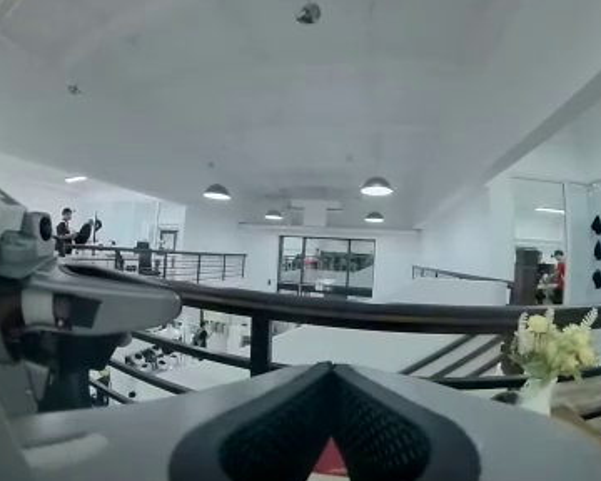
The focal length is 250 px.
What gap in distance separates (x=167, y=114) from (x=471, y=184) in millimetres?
4695

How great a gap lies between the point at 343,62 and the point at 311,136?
1.607 meters

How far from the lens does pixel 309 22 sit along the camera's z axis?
5.094 feet

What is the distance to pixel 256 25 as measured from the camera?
2.240 meters

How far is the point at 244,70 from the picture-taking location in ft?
9.595

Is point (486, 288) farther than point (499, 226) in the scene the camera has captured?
No

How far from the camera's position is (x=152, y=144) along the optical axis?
168.93 inches

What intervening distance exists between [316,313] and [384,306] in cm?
19.0

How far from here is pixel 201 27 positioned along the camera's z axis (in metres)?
2.258

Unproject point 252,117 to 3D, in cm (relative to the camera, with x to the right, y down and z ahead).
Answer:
(-79.6, -197.3, 384.6)

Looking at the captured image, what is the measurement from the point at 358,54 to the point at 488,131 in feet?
5.676

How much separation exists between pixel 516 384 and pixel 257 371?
2.621ft

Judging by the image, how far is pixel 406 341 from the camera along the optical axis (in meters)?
1.905

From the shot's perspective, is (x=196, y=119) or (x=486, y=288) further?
(x=196, y=119)

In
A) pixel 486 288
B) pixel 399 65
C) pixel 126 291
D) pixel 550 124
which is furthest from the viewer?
pixel 399 65

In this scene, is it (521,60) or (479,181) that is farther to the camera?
(479,181)

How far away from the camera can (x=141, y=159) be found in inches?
178.68

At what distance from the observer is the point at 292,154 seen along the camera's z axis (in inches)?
189.33

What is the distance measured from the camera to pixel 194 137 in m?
4.394

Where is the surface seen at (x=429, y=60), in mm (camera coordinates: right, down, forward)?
(1501, -2191, 2411)

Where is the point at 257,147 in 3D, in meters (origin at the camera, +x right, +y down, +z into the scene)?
(-0.824, -1.748, 4.624)

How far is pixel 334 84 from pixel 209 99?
1.856 m

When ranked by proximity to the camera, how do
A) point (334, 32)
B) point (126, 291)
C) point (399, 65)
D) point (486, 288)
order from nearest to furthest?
point (126, 291) < point (486, 288) < point (334, 32) < point (399, 65)
